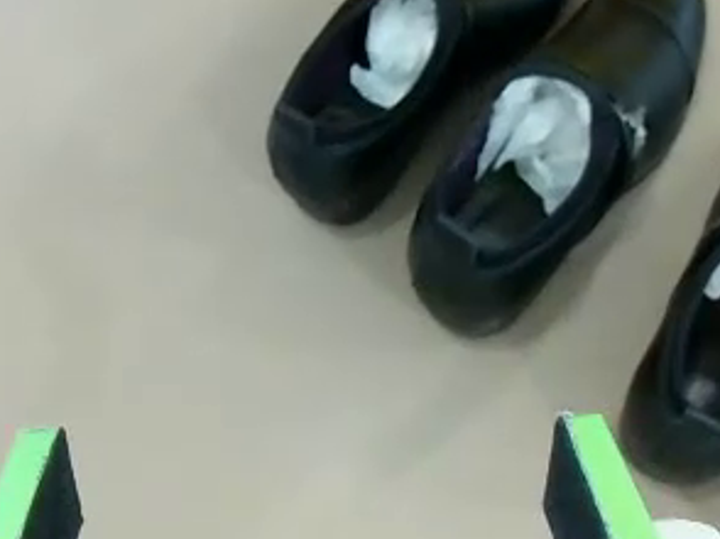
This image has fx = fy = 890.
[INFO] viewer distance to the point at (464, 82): 19.2 inches.
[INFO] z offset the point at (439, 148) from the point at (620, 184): 3.4 inches.
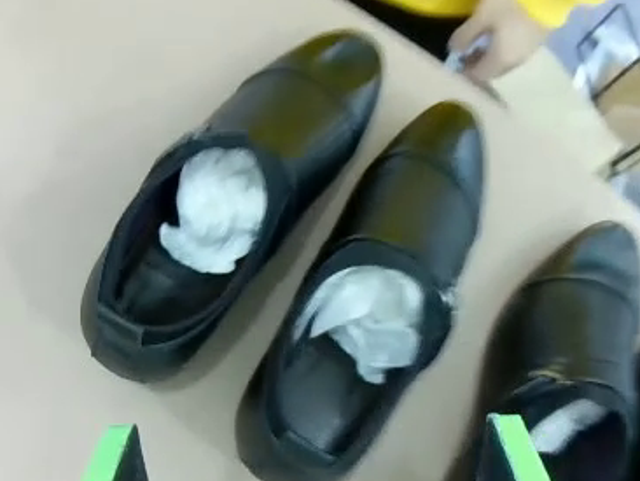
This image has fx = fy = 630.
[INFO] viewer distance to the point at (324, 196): 16.2 inches.
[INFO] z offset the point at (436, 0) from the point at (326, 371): 12.5 inches.
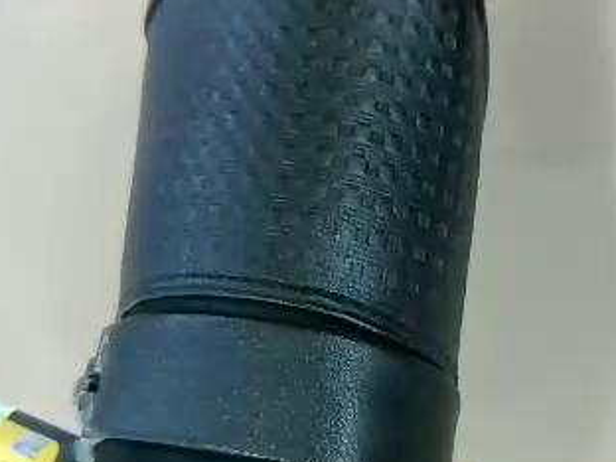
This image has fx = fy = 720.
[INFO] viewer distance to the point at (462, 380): 11.4 inches.
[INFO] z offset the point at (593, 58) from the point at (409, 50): 5.3 inches.
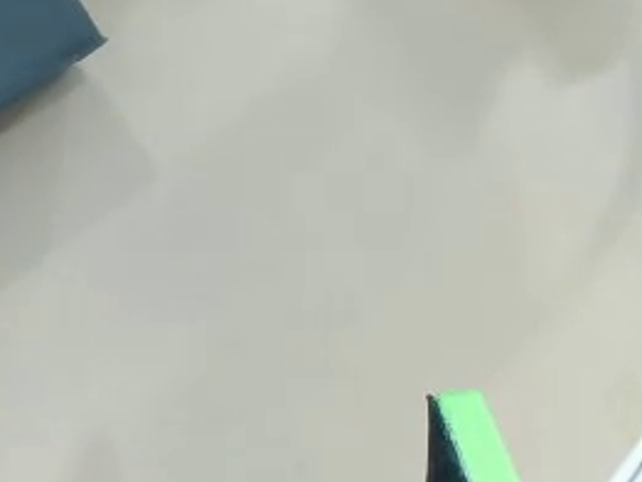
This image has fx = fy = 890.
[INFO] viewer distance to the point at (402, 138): 21.7 inches.
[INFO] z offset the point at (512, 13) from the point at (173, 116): 4.5 inches.
